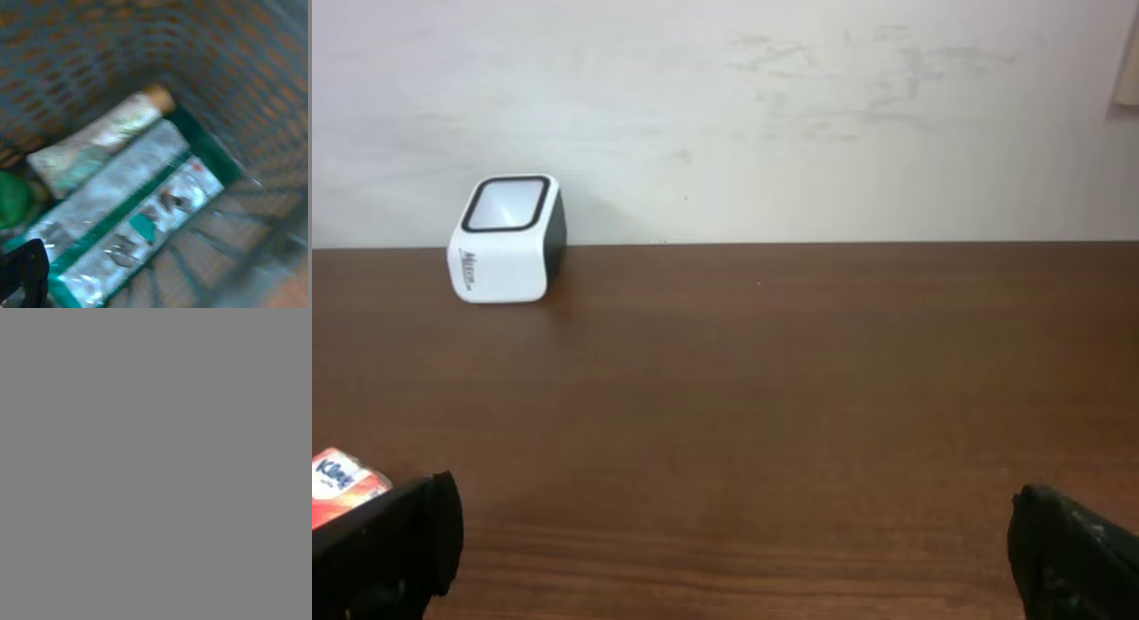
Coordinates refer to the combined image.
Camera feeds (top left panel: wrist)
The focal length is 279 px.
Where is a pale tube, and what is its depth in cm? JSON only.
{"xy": [93, 140], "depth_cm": 38.6}
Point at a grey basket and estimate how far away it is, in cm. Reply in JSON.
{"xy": [294, 102], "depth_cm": 28.3}
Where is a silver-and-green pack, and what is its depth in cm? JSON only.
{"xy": [130, 213], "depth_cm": 38.3}
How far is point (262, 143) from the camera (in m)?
0.371
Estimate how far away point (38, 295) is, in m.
0.090
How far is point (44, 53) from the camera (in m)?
0.275
